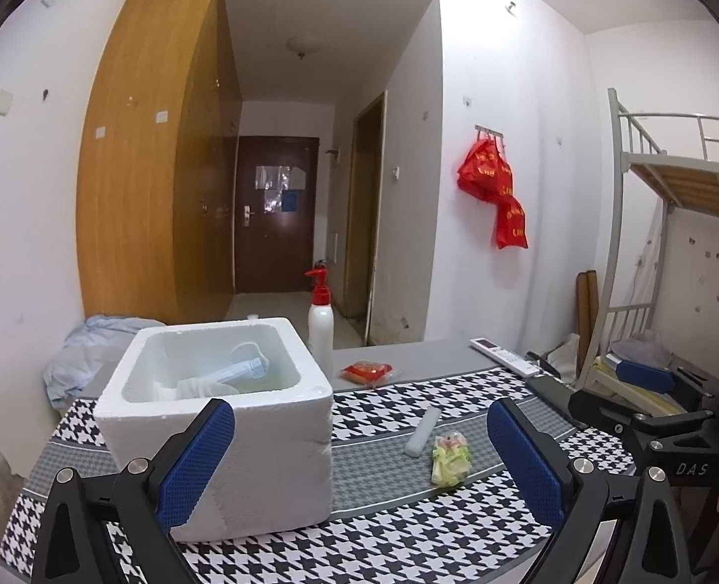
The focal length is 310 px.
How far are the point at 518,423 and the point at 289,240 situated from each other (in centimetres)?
394.5

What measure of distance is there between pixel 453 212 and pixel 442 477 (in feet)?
4.577

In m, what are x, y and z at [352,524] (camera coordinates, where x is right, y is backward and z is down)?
(-0.007, -0.241, 0.229)

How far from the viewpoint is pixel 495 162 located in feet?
4.441

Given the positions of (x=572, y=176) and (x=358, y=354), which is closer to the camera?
(x=358, y=354)

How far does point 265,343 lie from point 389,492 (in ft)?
0.716

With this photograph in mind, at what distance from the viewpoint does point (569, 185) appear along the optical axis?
5.577ft

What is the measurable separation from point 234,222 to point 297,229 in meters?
0.826

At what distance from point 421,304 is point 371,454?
133.3 cm

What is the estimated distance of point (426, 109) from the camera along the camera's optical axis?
1477mm

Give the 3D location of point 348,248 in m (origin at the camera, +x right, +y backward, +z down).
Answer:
(-0.103, -2.957, -0.420)

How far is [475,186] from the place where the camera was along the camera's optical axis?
55.25 inches

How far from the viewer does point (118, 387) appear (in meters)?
0.170

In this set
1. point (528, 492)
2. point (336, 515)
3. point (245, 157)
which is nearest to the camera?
point (528, 492)

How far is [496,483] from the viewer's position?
28.8 centimetres

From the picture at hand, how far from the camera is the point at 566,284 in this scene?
189.9cm

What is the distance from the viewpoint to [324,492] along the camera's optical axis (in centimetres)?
22.6

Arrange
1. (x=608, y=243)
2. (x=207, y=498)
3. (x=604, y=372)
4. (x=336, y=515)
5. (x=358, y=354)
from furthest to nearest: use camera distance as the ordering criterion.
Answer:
(x=608, y=243) > (x=604, y=372) > (x=358, y=354) > (x=336, y=515) > (x=207, y=498)

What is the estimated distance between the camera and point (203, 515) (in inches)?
7.09

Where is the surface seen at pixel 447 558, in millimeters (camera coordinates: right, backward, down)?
(83, -194, 245)

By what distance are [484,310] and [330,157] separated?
2.942 metres

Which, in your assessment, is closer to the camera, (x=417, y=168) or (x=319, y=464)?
(x=319, y=464)
